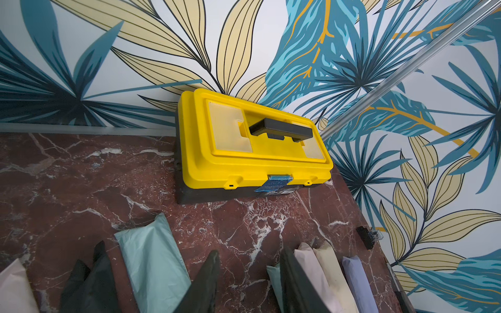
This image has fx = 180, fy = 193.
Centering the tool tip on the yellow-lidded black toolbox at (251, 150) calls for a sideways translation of 2 millimetres to the right.
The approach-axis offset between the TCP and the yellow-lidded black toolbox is 214 millimetres.
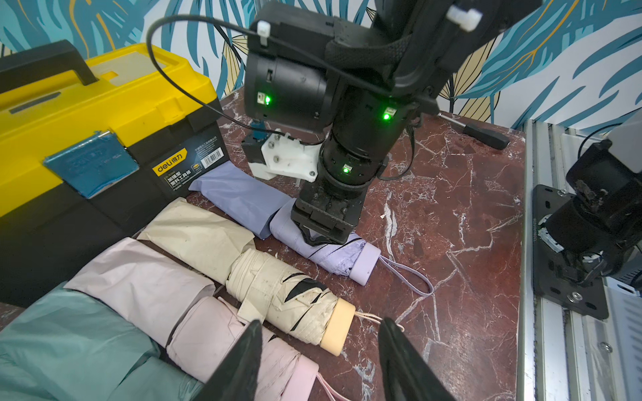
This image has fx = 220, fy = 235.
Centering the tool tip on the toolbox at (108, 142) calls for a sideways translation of 252 millimetres to the left.
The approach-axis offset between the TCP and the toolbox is 204 millimetres.
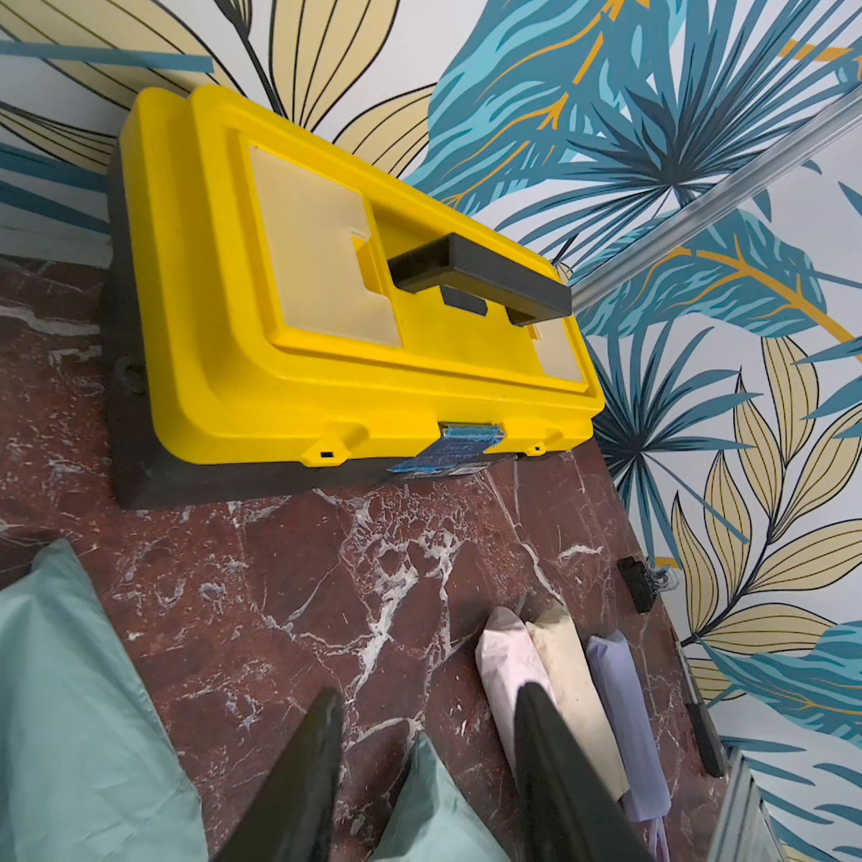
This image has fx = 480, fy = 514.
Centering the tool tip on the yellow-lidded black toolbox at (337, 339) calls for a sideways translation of 42 millimetres to the left.
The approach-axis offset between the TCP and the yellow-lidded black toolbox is 150 millimetres.
